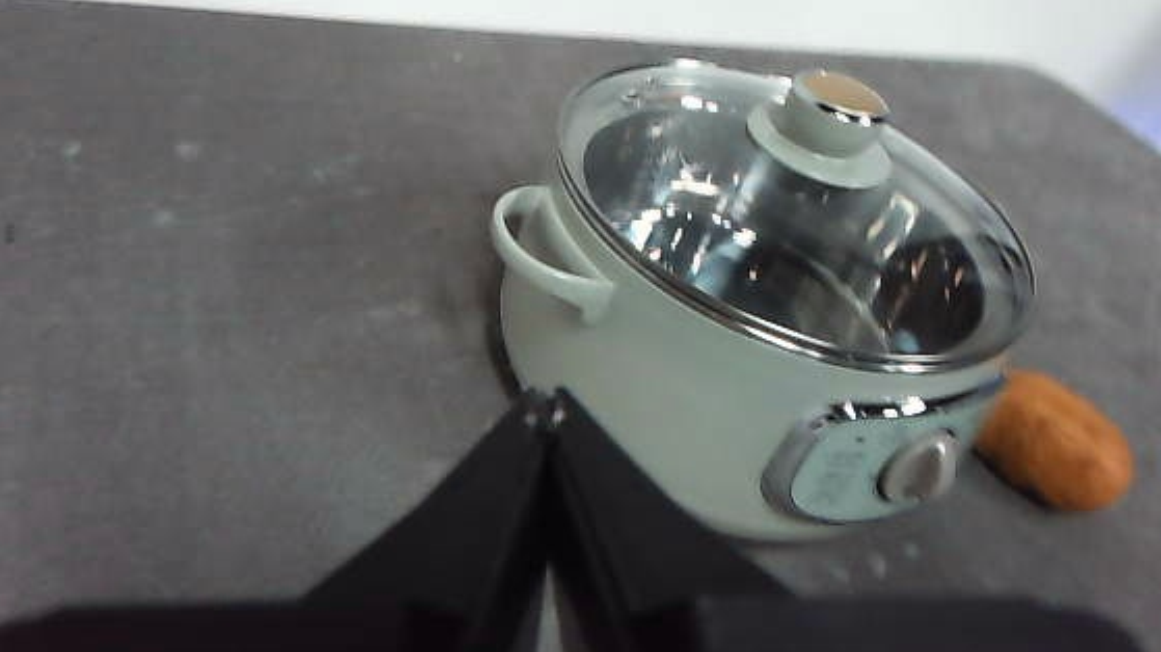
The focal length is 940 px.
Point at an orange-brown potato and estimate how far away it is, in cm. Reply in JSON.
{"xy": [1049, 441], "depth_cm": 50.5}
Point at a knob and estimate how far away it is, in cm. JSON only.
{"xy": [919, 472], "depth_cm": 39.5}
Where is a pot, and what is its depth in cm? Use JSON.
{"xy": [767, 289], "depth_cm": 55.9}
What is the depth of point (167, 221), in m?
0.538
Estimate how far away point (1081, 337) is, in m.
0.673
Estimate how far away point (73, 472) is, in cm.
40.2
